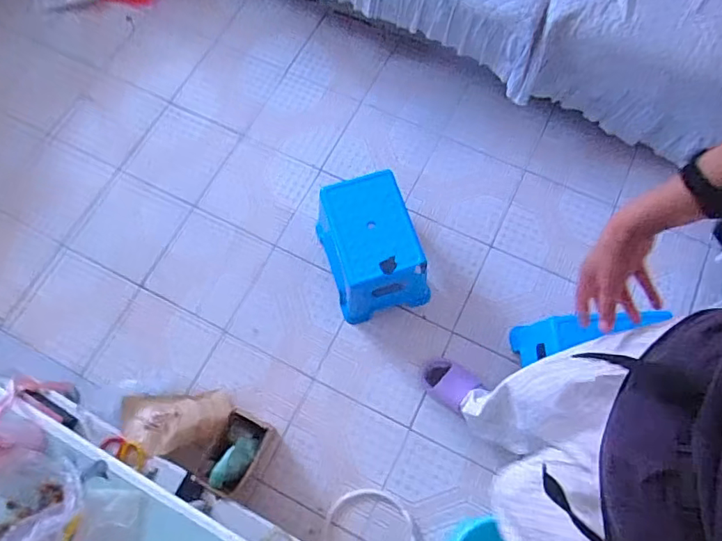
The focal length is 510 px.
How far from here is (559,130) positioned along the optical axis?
4.965 feet

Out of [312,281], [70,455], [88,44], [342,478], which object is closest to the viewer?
[70,455]

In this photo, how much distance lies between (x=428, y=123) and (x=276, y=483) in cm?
113.7

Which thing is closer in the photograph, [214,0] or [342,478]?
[342,478]

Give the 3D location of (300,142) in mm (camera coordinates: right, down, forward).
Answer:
(-194, -410, 1628)

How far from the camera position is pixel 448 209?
1.544 meters

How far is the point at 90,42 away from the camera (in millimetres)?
1668

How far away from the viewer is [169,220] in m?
1.537

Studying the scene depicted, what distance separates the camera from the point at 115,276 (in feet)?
4.908

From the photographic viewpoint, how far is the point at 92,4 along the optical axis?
1.677 meters

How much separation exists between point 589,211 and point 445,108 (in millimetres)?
537

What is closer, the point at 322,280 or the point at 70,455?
the point at 70,455

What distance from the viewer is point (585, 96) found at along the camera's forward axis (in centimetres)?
143.1

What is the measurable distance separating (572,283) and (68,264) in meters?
1.472

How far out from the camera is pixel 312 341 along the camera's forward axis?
144.0cm

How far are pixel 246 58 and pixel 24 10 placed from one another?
0.757 metres

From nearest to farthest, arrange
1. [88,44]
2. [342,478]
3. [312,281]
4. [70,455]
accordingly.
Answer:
1. [70,455]
2. [342,478]
3. [312,281]
4. [88,44]

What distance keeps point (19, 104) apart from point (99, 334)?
2.693 feet

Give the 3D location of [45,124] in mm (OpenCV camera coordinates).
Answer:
(-1002, -463, 1612)

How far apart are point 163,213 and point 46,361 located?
0.522 metres

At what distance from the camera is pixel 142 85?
1652 millimetres

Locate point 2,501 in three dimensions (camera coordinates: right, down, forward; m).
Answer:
(-0.617, 0.398, 0.873)

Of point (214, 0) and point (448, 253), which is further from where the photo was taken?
point (214, 0)
